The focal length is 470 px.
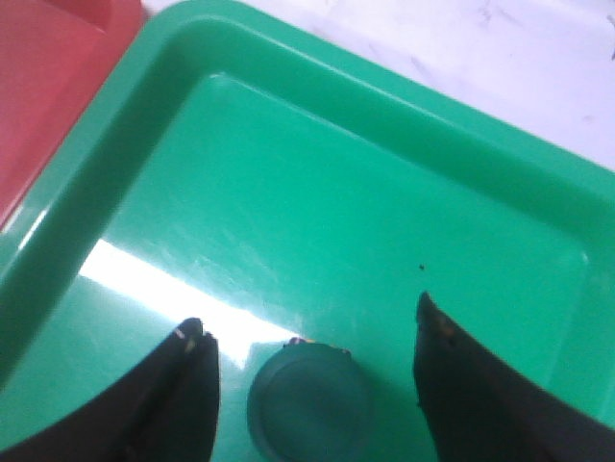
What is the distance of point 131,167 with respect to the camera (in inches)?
9.08

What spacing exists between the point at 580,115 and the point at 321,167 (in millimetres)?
141

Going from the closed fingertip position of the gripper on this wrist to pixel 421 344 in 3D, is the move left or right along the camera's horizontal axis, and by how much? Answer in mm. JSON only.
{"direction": "right", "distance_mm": 24}

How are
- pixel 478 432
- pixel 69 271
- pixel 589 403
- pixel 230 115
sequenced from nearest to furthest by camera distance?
pixel 478 432
pixel 589 403
pixel 69 271
pixel 230 115

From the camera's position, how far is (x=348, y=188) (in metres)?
0.24

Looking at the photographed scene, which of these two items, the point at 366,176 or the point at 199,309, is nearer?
the point at 199,309

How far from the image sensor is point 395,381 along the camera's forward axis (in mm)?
213

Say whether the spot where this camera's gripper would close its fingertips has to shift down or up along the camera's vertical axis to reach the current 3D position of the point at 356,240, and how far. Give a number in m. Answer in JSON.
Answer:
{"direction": "up", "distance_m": 0.022}

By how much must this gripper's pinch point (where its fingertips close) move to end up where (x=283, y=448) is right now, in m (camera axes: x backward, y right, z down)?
(-0.019, -0.009, 0.033)

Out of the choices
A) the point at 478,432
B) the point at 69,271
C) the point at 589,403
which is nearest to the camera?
the point at 478,432

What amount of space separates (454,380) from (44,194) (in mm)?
184

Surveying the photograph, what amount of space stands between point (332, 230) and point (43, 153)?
136 millimetres

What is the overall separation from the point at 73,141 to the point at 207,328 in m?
0.14

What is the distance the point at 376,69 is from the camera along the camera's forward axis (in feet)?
0.72

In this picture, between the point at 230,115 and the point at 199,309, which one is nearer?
the point at 199,309

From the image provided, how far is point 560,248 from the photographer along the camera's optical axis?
0.23 m

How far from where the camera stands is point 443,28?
0.26 metres

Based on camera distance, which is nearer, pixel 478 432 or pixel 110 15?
pixel 478 432

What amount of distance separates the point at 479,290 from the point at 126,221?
0.17 m

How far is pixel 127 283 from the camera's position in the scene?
0.721ft

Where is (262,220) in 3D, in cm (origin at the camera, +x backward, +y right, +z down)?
(-23.1, -2.0, 0.0)

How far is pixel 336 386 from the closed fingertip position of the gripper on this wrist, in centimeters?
3.0

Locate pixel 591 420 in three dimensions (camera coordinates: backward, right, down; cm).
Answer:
(-7.0, 4.2, 2.9)

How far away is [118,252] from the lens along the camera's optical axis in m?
0.22

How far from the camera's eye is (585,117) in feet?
0.82

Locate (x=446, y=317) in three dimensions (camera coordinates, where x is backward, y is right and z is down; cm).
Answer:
(-10.7, 3.2, 2.2)

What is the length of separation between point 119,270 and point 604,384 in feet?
0.70
